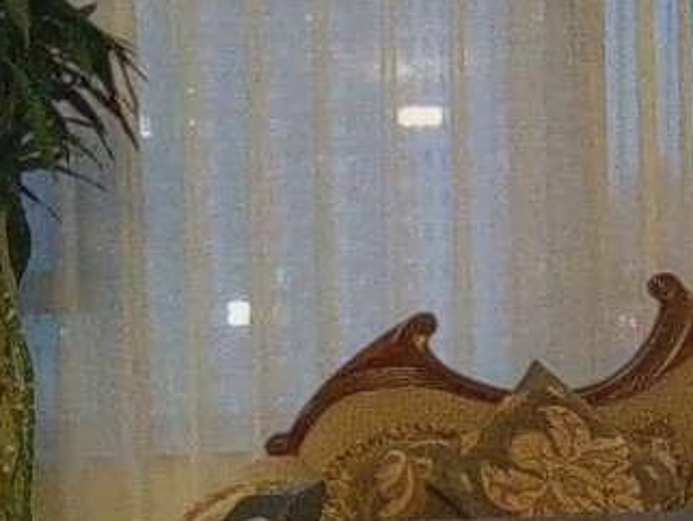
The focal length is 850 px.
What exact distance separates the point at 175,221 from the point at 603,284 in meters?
1.273

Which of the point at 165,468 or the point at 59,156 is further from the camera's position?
the point at 165,468

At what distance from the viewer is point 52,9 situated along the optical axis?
1.787 meters

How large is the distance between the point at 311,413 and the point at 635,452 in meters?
0.702

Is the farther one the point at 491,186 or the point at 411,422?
the point at 491,186

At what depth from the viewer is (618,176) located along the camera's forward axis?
2498mm

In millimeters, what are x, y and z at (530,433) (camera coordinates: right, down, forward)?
(343, 324, 1555)

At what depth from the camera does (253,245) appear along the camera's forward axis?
2.564 m

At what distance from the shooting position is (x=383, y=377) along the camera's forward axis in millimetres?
1887

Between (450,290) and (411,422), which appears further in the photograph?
(450,290)

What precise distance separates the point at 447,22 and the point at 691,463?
1.481 meters

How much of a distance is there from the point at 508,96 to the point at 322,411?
1.172 meters

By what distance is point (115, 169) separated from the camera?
8.465ft

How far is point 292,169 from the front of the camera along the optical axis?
255.7 centimetres

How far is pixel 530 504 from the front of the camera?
1.463m

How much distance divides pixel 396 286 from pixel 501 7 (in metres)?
0.883

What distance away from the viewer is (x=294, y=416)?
2.534 m

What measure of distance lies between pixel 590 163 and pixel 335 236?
2.601 ft

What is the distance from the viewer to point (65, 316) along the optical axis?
8.467ft

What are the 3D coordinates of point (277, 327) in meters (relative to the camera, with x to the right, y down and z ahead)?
(-0.195, 0.199, 2.560)

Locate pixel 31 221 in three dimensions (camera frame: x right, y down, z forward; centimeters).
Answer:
(-87.6, -10.6, 257.4)
